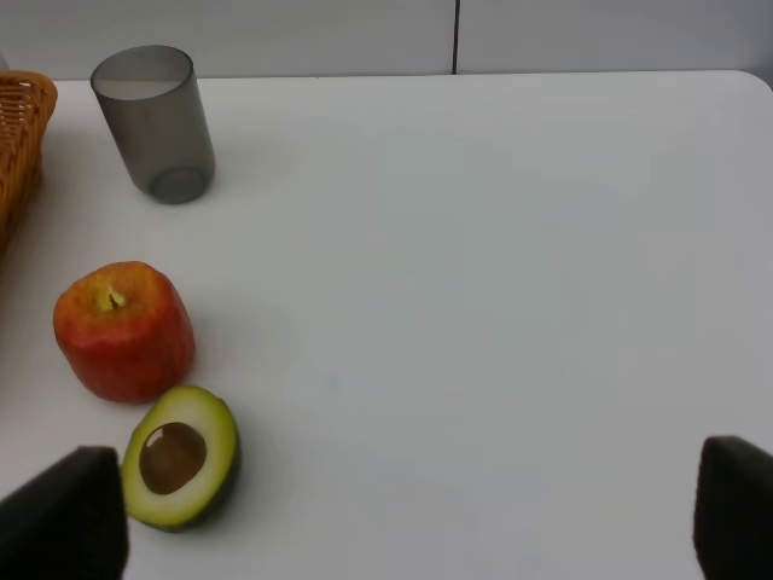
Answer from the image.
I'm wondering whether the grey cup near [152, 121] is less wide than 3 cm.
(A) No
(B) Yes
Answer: (A)
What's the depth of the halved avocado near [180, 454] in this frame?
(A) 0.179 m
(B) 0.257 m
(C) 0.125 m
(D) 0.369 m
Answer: (D)
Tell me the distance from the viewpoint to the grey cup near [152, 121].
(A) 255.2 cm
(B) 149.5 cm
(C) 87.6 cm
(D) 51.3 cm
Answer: (D)
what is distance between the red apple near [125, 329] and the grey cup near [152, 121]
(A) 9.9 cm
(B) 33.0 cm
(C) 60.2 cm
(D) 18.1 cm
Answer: (D)
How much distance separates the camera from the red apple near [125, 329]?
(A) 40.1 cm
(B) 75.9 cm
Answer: (A)
